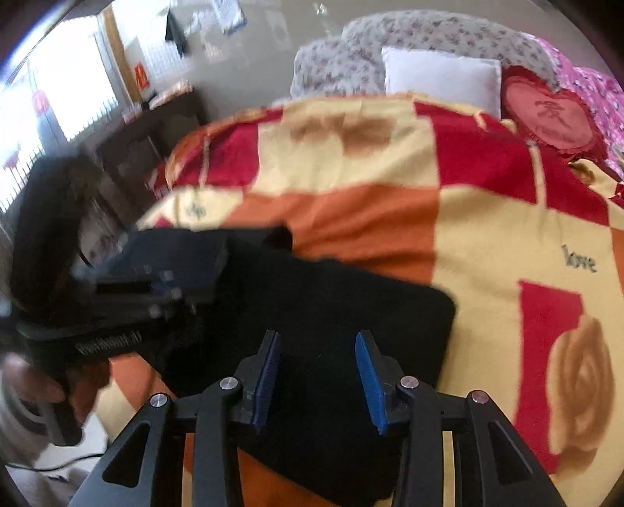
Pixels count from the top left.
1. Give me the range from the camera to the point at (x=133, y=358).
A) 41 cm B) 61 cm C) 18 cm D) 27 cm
C
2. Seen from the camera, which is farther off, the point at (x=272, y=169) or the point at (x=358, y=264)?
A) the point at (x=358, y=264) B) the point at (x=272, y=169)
B
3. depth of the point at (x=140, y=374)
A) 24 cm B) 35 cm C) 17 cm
C
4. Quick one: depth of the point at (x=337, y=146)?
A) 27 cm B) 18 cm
A
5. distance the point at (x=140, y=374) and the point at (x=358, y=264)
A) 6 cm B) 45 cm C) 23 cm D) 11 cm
C
